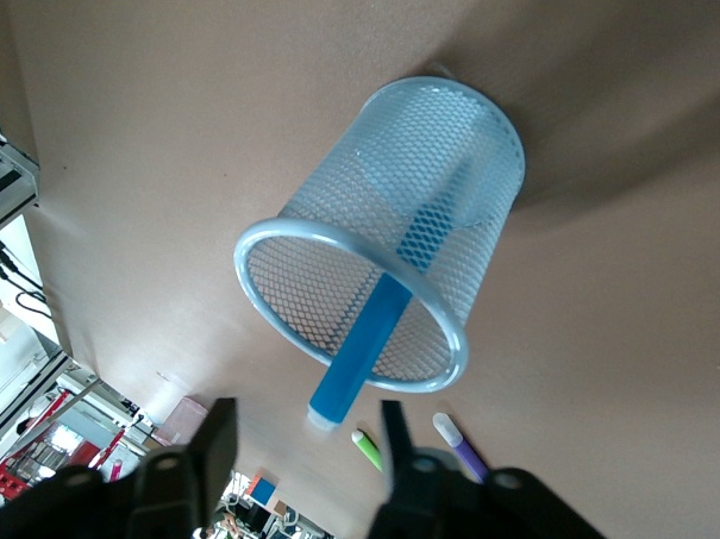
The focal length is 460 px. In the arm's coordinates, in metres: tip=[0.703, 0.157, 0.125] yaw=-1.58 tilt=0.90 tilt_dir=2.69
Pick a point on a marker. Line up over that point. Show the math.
Marker: pixel (443, 425)
Going straight down, the gripper lands at: (436, 201)
Gap right in the image: about 0.050 m
Gap up in the image: about -0.257 m
Image right, in the arm's axes = (cos(yaw), sin(yaw)) = (cos(-1.58), sin(-1.58)) = (-0.009, -1.000)
Image up, in the arm's axes = (-sin(yaw), cos(yaw)) = (1.000, -0.009)
Move = gap right * image right + gap up * image up = 0.050 * (-0.009, -1.000) + (-0.257) * (1.000, -0.009) = (-0.257, -0.048) m
New position = tip + move = (0.703, 0.157) + (-0.257, -0.048) = (0.446, 0.109) m
Length of the move = sqrt((-0.257)^2 + (-0.048)^2) = 0.261 m
Lined up before the move (within 0.02 m)? 0.261 >= 0.02, so no
